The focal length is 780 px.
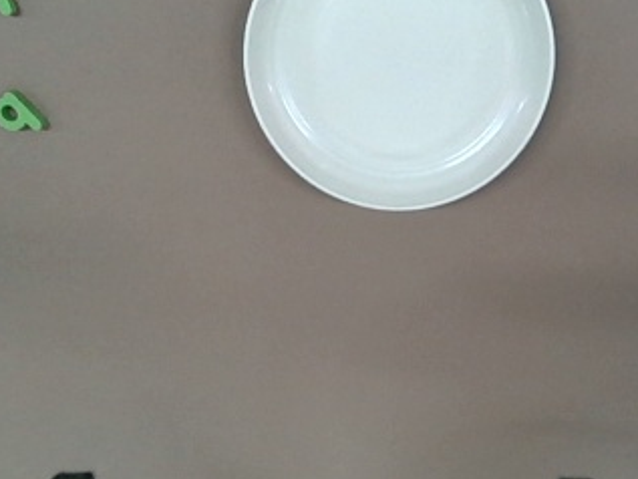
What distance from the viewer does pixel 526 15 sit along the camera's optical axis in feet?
1.562

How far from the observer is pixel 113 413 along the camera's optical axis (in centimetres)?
63.2

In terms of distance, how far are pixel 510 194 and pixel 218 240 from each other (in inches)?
8.29

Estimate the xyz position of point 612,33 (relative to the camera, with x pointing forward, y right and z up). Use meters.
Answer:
(0.486, 0.191, 0.134)

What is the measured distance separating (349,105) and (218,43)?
0.316ft

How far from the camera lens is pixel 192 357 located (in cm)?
60.6

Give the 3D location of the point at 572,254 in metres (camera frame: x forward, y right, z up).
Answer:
(0.539, 0.179, -0.011)

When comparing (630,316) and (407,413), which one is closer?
(630,316)

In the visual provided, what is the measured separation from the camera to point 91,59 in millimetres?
536

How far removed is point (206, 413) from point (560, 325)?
0.919ft

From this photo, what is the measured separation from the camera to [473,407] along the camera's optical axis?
58.9cm

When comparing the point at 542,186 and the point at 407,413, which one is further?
the point at 407,413

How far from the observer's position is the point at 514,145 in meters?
0.502

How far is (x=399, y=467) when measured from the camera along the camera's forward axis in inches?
24.22

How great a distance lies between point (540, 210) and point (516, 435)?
0.182m

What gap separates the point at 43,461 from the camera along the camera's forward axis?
65.6 centimetres

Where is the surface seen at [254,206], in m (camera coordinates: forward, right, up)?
(0.559, -0.045, 0.024)

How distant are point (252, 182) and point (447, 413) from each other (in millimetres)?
229

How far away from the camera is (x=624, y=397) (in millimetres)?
571

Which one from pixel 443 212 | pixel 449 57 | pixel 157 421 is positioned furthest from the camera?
pixel 157 421

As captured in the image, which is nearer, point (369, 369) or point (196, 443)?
point (369, 369)

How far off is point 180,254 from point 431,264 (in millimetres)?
183

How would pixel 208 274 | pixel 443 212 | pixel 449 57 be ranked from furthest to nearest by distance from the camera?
pixel 208 274, pixel 443 212, pixel 449 57
